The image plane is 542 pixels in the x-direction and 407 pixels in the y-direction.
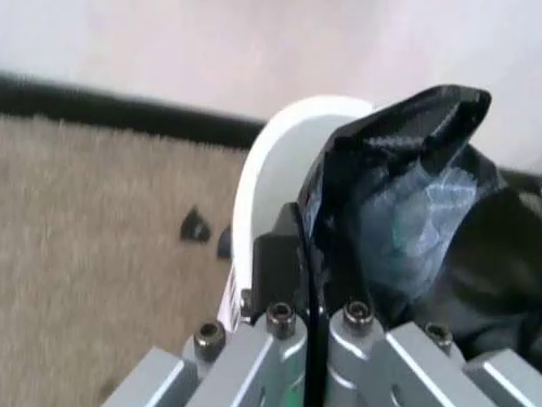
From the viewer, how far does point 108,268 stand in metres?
0.442

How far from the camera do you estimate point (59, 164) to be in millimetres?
486

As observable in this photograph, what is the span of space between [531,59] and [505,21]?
0.120 metres

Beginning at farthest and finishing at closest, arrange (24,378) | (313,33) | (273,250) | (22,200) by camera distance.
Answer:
(313,33)
(22,200)
(24,378)
(273,250)

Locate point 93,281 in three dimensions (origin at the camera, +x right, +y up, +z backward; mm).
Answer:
(-220, -73, -427)

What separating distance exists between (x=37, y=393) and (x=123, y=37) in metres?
0.341

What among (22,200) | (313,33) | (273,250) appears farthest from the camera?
(313,33)

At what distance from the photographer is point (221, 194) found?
0.572 m

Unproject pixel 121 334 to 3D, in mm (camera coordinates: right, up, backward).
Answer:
(-178, -118, -410)

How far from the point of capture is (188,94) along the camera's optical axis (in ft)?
1.812

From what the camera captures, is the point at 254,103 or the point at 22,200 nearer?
the point at 22,200

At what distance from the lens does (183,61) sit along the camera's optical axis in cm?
51.5

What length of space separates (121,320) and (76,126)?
250 mm

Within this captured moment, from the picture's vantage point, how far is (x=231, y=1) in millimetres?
478

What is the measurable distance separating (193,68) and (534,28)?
592mm

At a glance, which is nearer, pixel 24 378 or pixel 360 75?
pixel 24 378

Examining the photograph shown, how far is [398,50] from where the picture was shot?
0.589 m

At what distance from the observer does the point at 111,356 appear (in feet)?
1.292

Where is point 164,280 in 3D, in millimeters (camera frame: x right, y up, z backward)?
(-143, -78, -465)

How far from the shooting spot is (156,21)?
472 mm

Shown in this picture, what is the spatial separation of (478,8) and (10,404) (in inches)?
29.33

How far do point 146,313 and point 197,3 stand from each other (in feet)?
1.016
